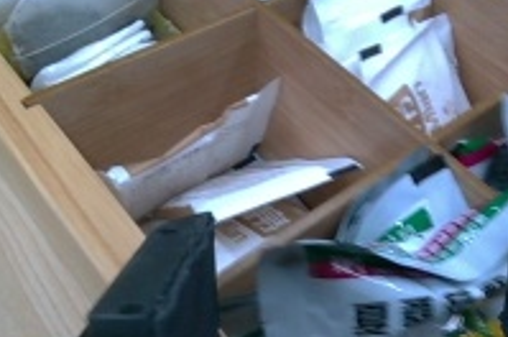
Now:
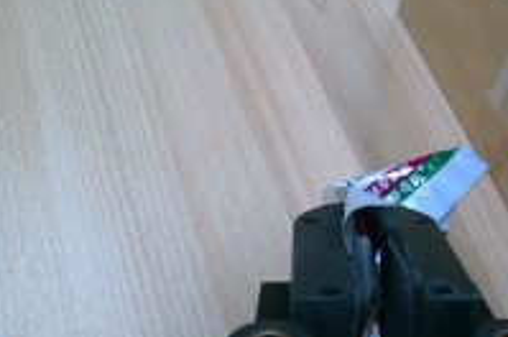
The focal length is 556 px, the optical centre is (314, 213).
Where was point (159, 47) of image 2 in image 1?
out of view
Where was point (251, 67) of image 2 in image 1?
out of view
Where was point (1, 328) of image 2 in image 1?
out of view
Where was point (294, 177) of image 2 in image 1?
out of view
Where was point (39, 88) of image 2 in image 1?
out of view
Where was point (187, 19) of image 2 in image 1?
out of view
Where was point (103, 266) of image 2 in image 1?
out of view
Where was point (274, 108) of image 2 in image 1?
out of view
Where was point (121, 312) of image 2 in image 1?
out of view
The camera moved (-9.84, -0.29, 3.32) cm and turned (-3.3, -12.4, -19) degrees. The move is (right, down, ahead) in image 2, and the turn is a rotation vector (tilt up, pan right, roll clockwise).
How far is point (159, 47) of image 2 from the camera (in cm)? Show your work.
In image 1: out of view, so can't triangulate
Depth ≈ 18.9 cm
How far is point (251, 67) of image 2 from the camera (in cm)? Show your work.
In image 1: out of view, so can't triangulate
Depth ≈ 18.7 cm
